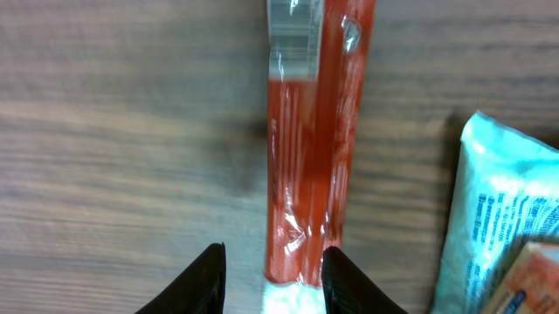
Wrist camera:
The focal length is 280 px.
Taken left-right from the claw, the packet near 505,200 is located 6.8 centimetres to the right.
